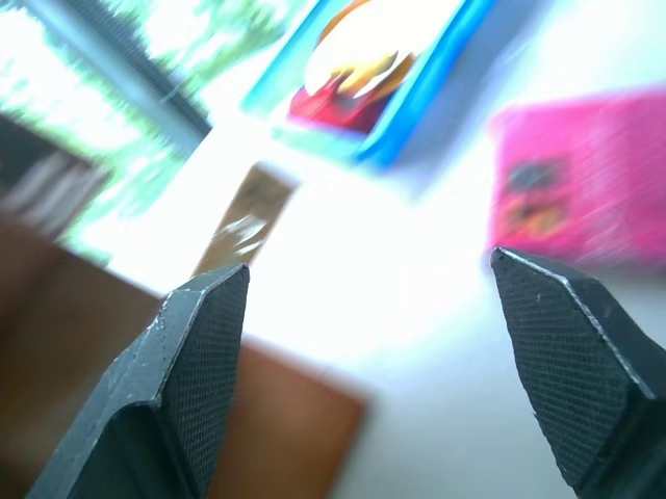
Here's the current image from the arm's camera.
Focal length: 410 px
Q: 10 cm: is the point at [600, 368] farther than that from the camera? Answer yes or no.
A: No
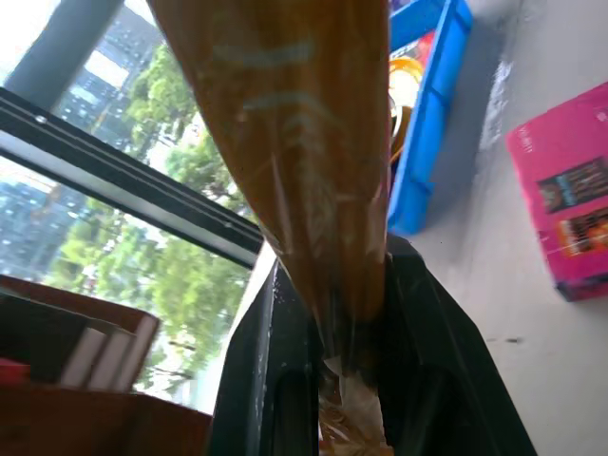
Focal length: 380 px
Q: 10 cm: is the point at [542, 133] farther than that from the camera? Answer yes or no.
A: Yes
